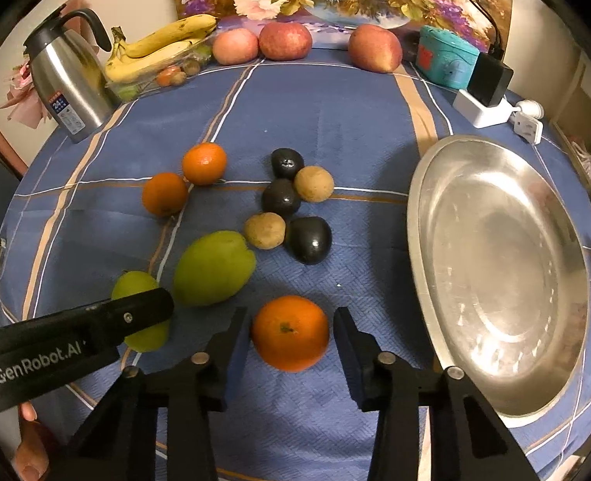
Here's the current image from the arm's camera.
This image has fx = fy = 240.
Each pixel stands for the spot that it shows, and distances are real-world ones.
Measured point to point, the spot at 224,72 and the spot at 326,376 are 38.0 cm apart.
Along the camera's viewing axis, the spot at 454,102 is 22.4 cm out.
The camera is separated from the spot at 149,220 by 17.2 cm.
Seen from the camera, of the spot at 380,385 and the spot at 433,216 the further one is the spot at 433,216.
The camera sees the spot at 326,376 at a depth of 12.0 cm.
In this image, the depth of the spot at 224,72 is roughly 27.6 cm.
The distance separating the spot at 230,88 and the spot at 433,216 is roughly 27.0 cm.
